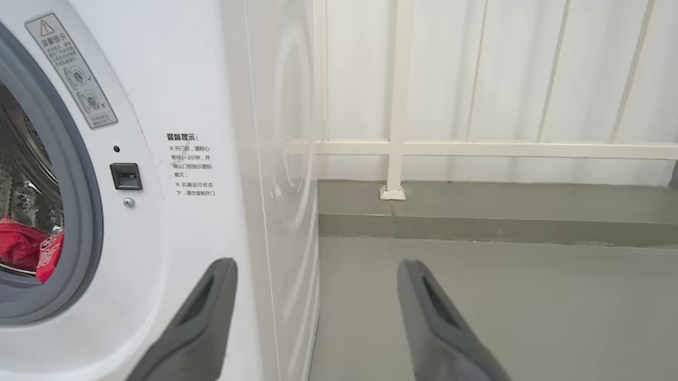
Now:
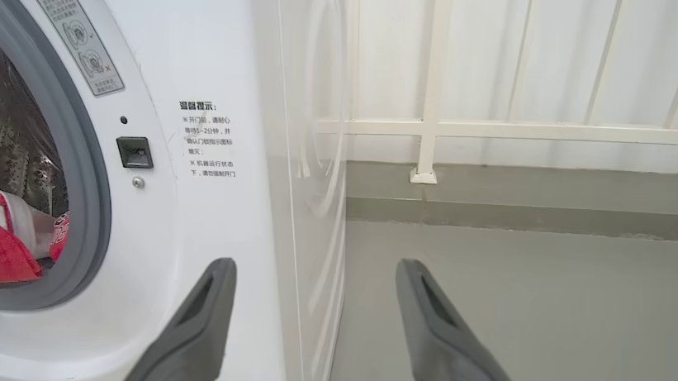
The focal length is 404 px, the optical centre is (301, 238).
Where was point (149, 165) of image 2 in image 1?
[138, 187]
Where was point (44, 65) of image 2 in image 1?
[45, 103]
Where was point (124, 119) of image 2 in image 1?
[116, 148]
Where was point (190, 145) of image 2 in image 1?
[175, 170]
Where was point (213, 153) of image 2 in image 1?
[195, 176]
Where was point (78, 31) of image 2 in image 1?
[77, 75]
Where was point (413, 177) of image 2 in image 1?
[382, 194]
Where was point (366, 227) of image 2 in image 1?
[338, 242]
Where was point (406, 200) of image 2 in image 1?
[376, 215]
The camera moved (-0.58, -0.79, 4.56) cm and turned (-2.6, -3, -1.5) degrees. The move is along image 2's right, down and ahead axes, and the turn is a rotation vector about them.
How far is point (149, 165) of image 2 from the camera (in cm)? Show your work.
In image 1: (138, 187)
Lens distortion: small
Without the rotation = (138, 187) rotated by (2.6, 3, 1.5) degrees = (163, 165)
Disparity in x = 163 - 149 = 14 px
Pixels from centre = 163 - 301 = -138 px
Depth = (focal length * move right - pixels from centre * move ahead) / disparity = (404 * (-0.58) - (-138) * 4.56) / 14 = (-234.32 - (-629.28)) / 14 = 394.96 / 14 = 28.2 cm
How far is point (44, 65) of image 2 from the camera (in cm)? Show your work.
In image 1: (45, 103)
Lens distortion: small
Without the rotation = (45, 103) rotated by (2.6, 3, 1.5) degrees = (74, 81)
Disparity in x = 74 - 44 = 30 px
Pixels from centre = 74 - 301 = -227 px
Depth = (focal length * move right - pixels from centre * move ahead) / disparity = (404 * (-0.58) - (-227) * 4.56) / 30 = (-234.32 - (-1035.12)) / 30 = 800.8 / 30 = 26.7 cm
